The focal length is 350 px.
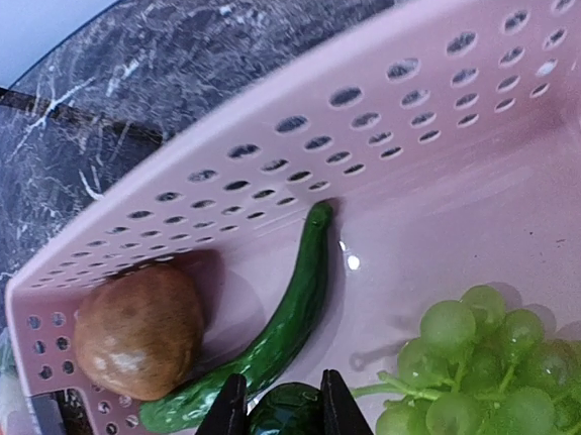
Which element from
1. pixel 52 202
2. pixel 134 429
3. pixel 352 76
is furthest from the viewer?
pixel 52 202

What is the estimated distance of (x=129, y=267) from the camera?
6.32 inches

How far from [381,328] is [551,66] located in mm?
115

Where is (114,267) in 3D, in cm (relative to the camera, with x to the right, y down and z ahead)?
(-8.6, 2.5, 15.4)

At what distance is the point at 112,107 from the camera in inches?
9.52

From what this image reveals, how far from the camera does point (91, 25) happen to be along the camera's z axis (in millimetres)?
286

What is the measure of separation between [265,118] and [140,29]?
0.23 metres

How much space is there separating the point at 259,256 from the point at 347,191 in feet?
0.18

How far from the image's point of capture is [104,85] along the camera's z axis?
0.25 m

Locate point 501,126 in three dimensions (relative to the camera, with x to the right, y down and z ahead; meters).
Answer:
(0.079, -0.034, 0.110)

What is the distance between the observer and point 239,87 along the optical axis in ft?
0.59

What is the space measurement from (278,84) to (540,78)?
8.4 centimetres

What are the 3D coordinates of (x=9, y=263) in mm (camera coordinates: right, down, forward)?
(-381, 65, 360)

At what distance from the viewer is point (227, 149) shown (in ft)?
0.28

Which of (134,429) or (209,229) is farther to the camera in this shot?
(134,429)

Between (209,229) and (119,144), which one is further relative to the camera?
(119,144)

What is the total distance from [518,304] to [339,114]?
9.8 centimetres

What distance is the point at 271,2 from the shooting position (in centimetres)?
17.4

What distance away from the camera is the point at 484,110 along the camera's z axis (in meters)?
0.10

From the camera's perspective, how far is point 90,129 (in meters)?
0.26

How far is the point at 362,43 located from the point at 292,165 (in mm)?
50

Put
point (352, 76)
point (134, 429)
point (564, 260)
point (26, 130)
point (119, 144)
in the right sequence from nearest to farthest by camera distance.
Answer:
point (352, 76) < point (564, 260) < point (134, 429) < point (119, 144) < point (26, 130)

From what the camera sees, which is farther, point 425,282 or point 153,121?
point 153,121
